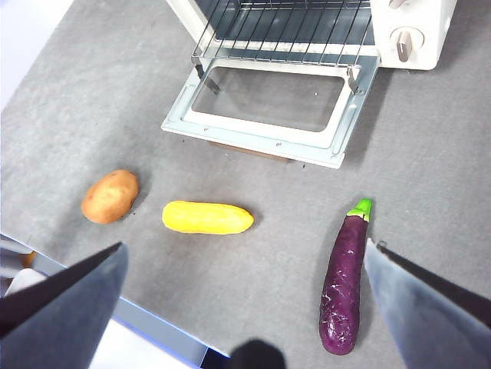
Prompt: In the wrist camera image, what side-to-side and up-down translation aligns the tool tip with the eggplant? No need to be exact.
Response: right: 9 cm, down: 16 cm

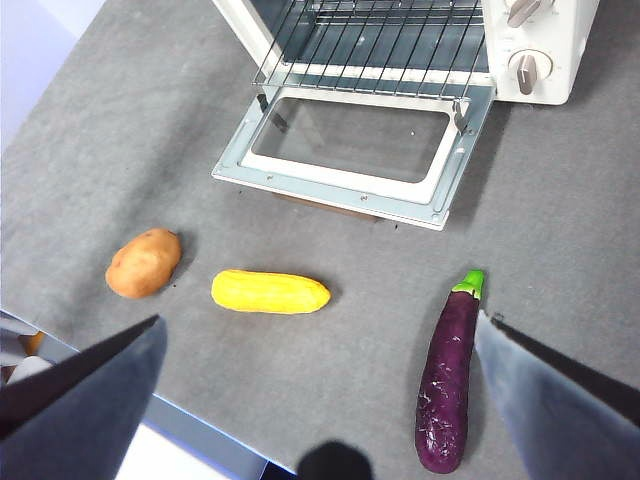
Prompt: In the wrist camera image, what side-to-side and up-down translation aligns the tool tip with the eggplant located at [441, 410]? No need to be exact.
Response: right: 9 cm, down: 18 cm

